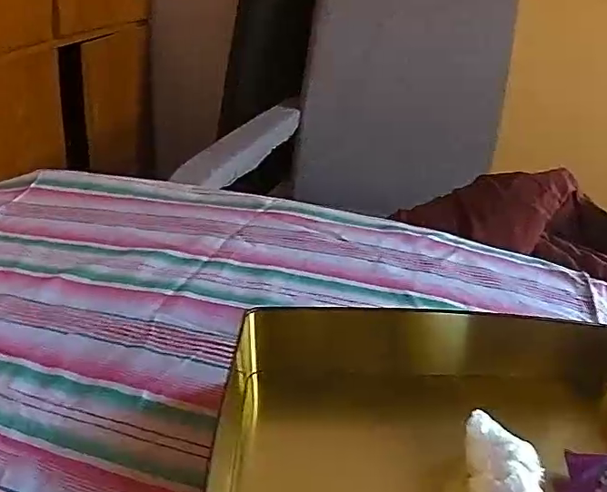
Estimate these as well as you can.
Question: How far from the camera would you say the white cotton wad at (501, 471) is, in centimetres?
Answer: 25.8 cm.

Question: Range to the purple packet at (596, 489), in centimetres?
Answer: 24.6 cm.

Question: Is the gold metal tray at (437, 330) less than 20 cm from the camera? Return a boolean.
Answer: False

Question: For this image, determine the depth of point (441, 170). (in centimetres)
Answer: 103.8 cm.

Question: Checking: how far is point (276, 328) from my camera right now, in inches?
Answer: 13.9 in.

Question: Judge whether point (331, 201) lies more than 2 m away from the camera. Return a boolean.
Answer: False

